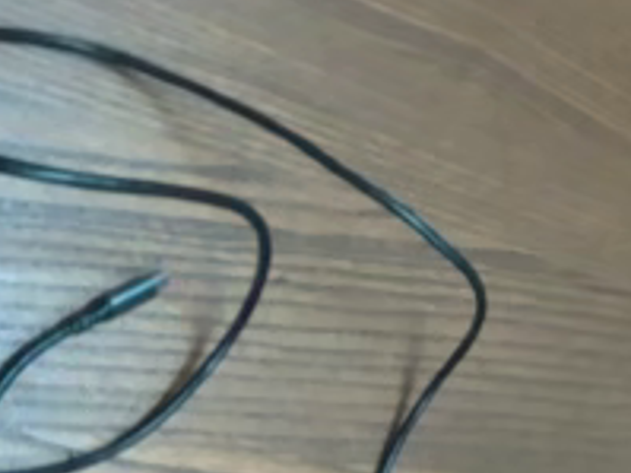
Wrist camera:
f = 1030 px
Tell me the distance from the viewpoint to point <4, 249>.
The depth is 400 millimeters.
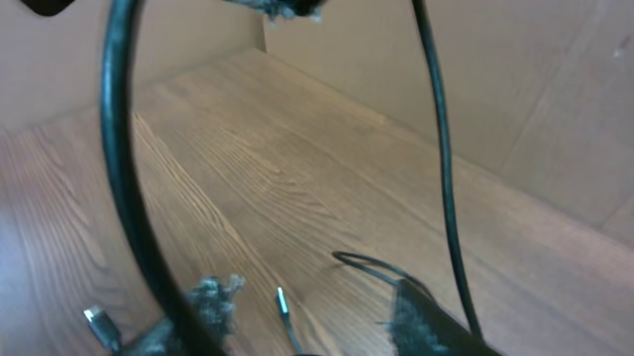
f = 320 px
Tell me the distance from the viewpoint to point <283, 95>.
The depth is 727 millimeters.
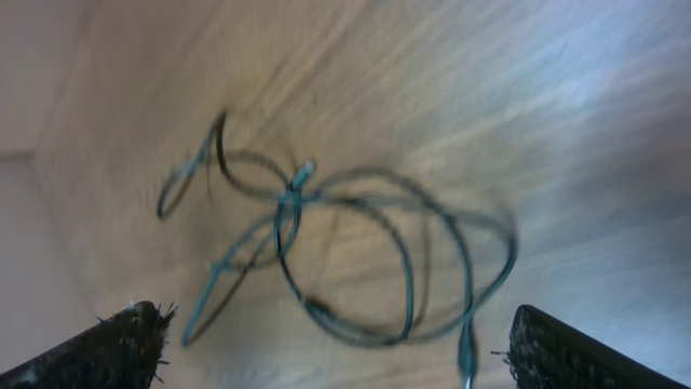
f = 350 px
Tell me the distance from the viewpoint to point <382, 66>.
The depth is 248 millimeters.
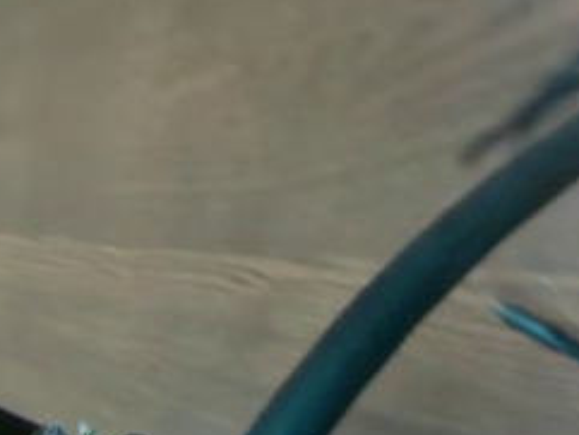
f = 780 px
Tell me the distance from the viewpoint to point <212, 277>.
The depth is 494 millimeters.
